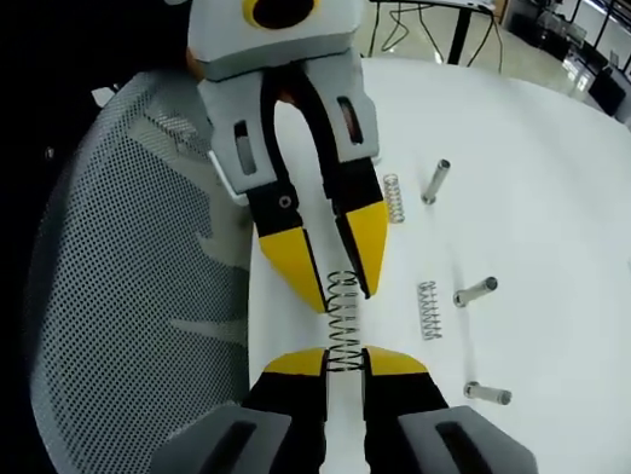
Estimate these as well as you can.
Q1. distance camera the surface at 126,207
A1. 167 mm

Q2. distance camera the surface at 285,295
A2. 227 mm

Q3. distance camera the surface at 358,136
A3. 119 mm

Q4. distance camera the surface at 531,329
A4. 176 mm

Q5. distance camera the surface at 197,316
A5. 214 mm

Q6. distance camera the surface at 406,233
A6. 238 mm

